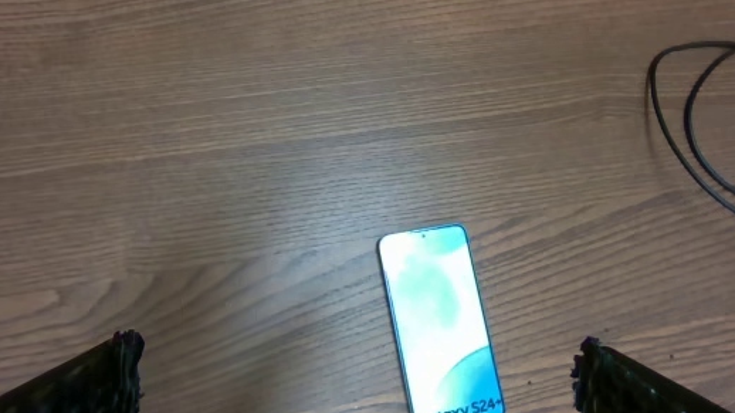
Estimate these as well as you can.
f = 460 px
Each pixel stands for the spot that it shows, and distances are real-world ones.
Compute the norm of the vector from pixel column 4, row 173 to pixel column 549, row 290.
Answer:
43.8cm
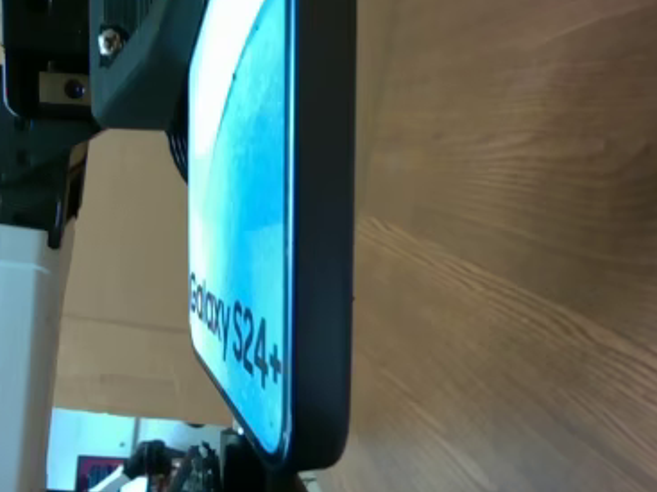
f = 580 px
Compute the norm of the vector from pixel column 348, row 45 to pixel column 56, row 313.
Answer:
23.6cm
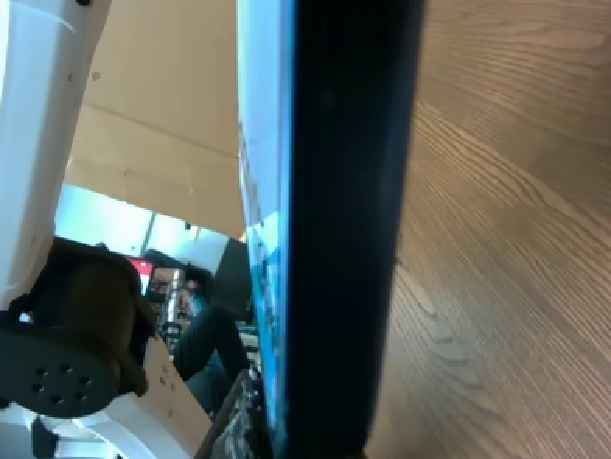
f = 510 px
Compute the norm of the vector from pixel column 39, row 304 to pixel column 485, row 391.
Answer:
33.7cm
